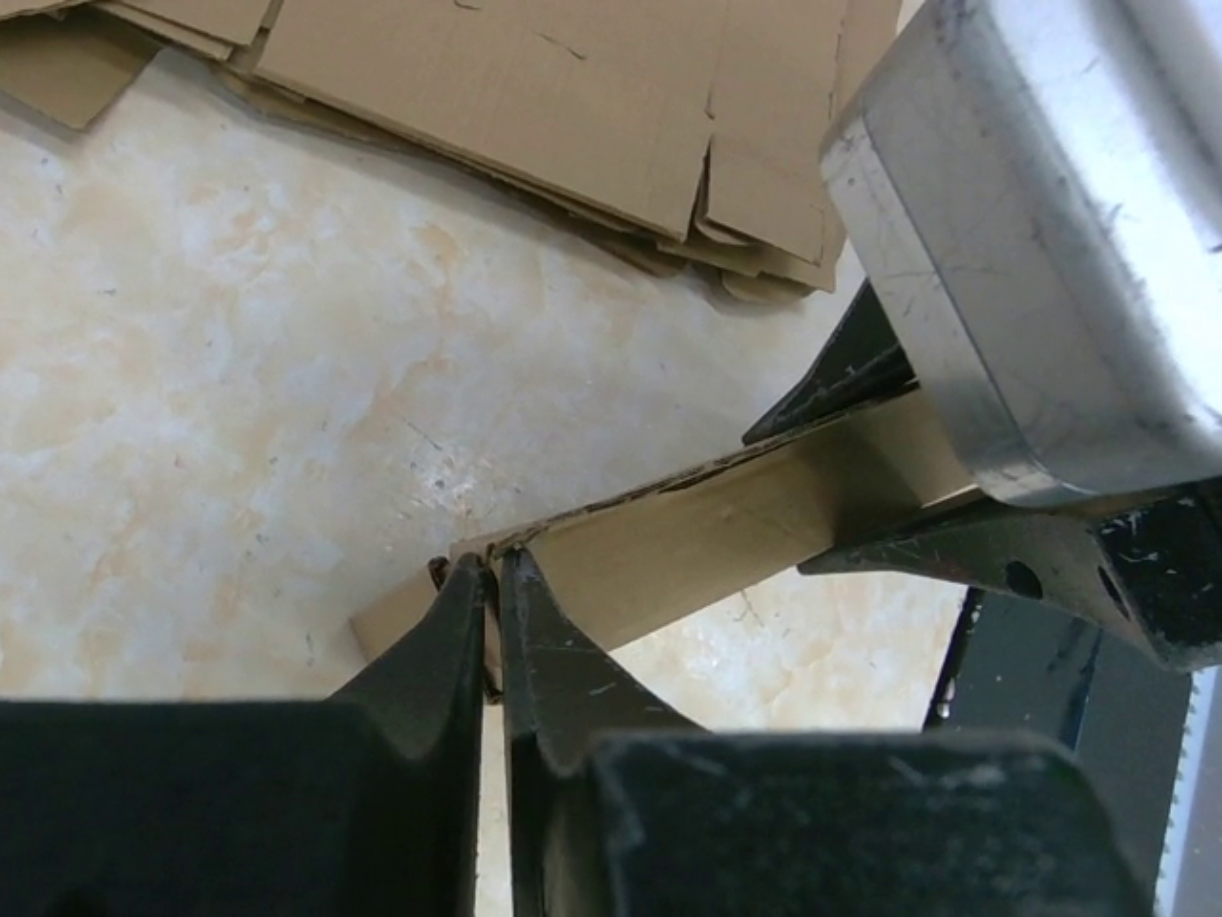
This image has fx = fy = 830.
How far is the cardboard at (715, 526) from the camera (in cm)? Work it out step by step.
Real size ≈ 2.9 cm
Endpoints: (695, 466), (737, 589)
Size in pixels = √((737 - 695)² + (589 - 466)²) = 130 px
Distance = focal length · real size / size in pixels = 830 · 2.9 / 130 = 18.5 cm
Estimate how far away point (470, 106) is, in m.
0.322
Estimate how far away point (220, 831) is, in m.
0.031
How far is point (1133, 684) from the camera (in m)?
0.369
